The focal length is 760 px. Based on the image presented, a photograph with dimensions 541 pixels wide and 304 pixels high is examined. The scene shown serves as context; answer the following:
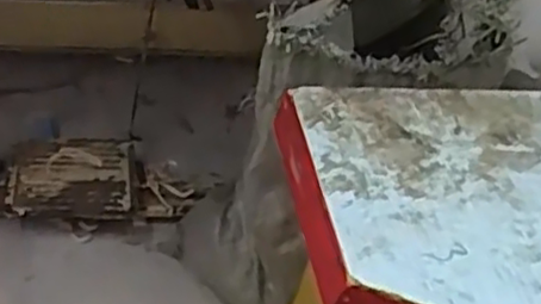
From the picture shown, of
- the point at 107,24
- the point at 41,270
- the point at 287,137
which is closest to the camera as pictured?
the point at 287,137

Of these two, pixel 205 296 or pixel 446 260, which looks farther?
pixel 205 296

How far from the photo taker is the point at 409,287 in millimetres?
453

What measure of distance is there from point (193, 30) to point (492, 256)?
3.681ft

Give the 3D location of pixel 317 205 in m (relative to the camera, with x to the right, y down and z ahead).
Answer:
(0.028, 0.033, 0.498)

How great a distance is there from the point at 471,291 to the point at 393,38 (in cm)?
62.2

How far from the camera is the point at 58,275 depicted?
128.7cm

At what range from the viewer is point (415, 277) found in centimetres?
45.8

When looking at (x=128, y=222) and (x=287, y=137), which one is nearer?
(x=287, y=137)

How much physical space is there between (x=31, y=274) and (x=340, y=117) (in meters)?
0.88

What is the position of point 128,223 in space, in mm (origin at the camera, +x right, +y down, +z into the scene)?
(-258, 131, 1376)

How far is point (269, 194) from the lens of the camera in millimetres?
1049

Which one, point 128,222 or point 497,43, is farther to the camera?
point 128,222

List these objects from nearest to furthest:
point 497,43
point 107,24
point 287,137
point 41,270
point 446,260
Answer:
point 446,260, point 287,137, point 497,43, point 41,270, point 107,24

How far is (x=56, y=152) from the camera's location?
1.38 meters

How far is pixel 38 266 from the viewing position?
4.208 ft

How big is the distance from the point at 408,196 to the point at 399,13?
1.733 ft

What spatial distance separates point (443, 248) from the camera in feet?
1.57

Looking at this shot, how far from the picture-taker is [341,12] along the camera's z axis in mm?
923

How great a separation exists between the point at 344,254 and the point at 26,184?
99.9 cm

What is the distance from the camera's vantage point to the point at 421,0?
96.8 centimetres

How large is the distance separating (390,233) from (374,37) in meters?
0.57

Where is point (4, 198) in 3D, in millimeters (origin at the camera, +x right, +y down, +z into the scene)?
(-478, 88, 1329)
